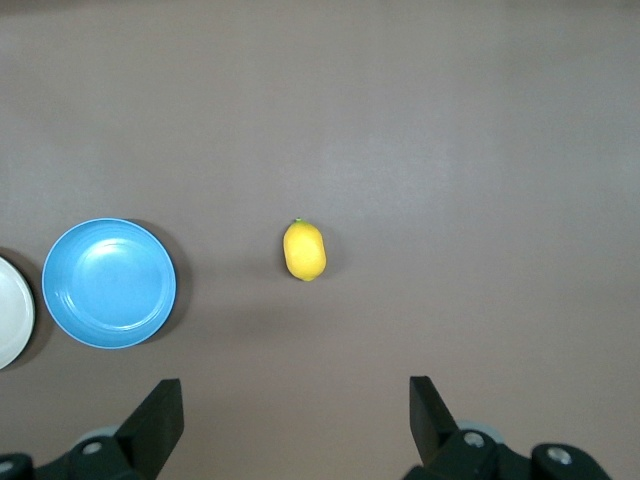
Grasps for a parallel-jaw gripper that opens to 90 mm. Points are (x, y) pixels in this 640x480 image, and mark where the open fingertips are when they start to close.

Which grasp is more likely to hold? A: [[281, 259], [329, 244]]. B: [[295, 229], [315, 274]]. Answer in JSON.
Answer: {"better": "A", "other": "slips"}

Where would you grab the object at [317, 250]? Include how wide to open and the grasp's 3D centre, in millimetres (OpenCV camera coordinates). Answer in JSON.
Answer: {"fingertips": [[278, 250], [331, 246]], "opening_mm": 78, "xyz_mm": [-25, 10, 568]}

